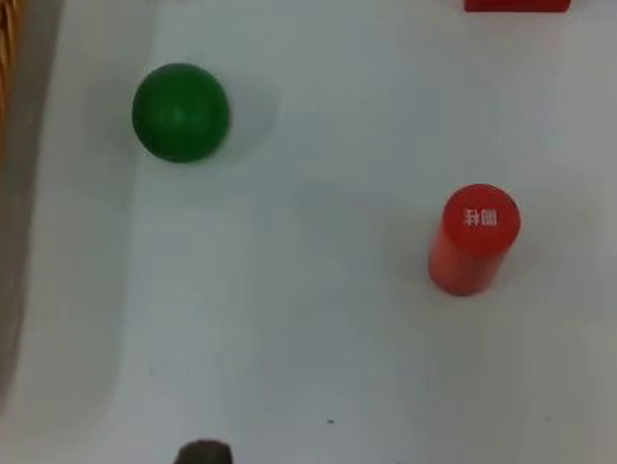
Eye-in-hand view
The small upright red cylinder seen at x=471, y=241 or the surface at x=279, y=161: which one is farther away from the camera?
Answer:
The surface at x=279, y=161.
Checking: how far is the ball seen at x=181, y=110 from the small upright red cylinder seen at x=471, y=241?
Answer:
13.9 centimeters.
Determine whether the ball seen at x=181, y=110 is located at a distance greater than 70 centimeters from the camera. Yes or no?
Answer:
No.
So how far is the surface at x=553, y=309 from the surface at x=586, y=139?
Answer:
8.2 centimeters.
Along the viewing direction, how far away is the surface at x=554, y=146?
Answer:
41.9 centimeters.
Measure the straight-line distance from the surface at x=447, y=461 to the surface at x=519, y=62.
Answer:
18.8 centimeters.
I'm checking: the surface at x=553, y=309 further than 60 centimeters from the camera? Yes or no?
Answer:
No.
